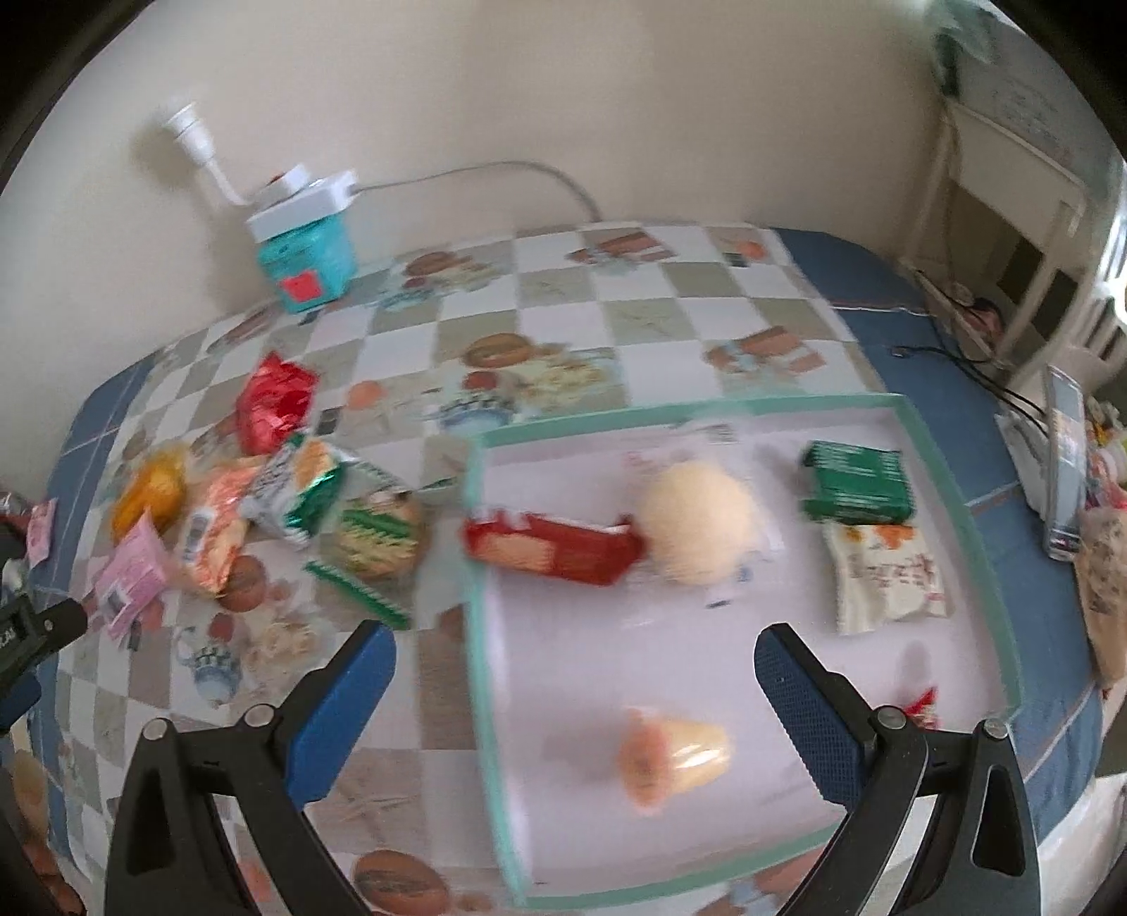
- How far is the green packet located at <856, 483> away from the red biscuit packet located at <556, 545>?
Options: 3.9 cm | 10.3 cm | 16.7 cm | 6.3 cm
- 16.7 cm
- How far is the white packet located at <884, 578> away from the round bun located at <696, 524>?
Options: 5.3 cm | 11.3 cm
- 11.3 cm
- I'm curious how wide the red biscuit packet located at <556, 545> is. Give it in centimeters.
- 2.3 cm.
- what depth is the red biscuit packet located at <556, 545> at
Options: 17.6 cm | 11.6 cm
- 17.6 cm
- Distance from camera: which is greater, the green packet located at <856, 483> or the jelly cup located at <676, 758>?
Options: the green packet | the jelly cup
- the green packet
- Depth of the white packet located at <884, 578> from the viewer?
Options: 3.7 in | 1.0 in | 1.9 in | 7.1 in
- 7.1 in
